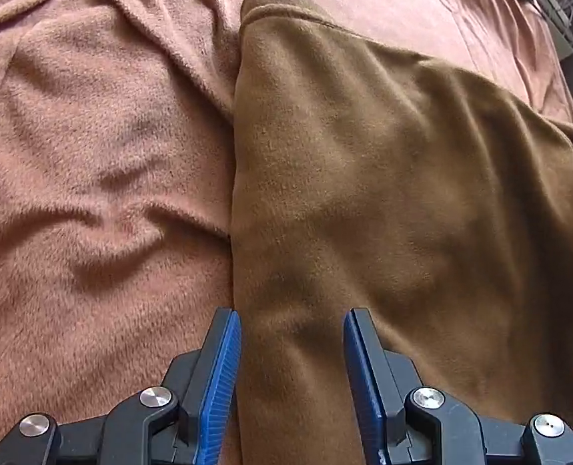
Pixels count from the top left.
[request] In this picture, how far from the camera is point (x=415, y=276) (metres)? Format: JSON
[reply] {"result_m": 0.161}
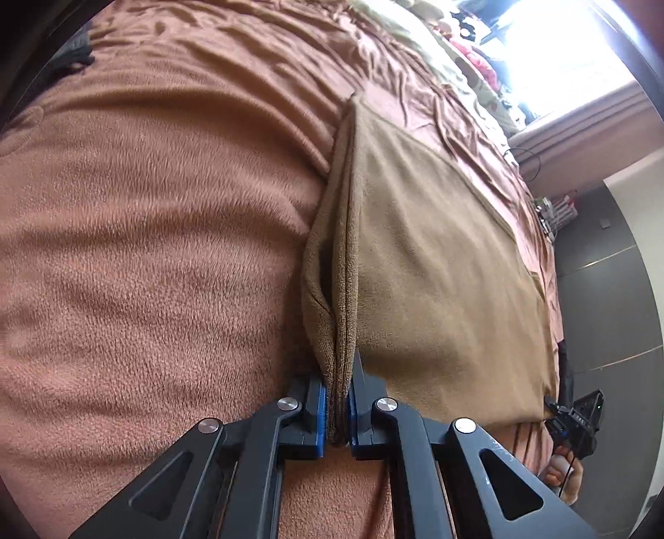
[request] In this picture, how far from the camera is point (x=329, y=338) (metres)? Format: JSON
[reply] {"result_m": 0.106}
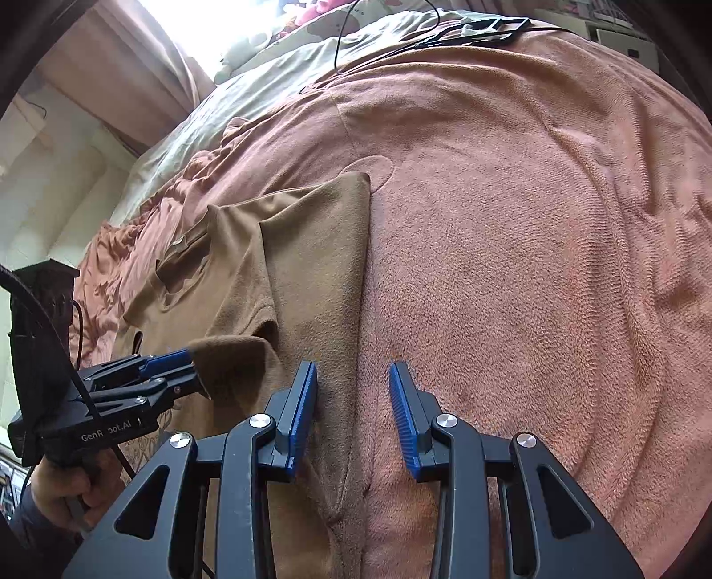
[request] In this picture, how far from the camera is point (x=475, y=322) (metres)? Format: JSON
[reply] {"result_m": 0.144}
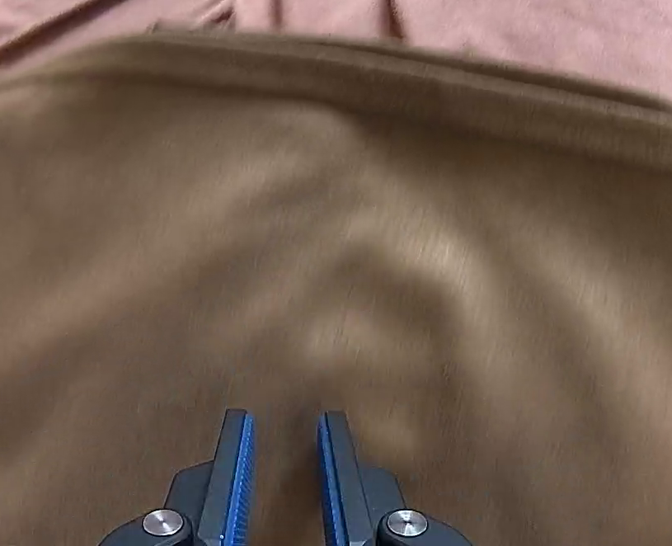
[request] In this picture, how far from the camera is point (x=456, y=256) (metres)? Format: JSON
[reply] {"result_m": 0.148}
